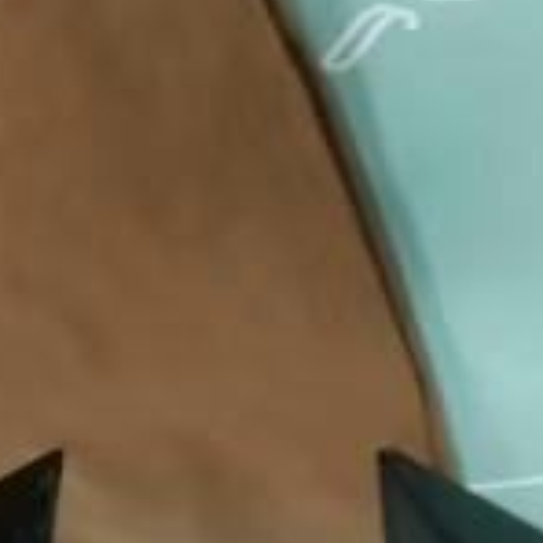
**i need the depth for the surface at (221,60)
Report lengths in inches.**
9.0

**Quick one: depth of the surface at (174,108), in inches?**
9.5

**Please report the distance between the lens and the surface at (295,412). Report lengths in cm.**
25.5

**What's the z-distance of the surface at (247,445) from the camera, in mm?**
269

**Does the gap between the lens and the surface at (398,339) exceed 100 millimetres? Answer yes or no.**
Yes.

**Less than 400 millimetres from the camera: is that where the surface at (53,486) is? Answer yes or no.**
Yes.

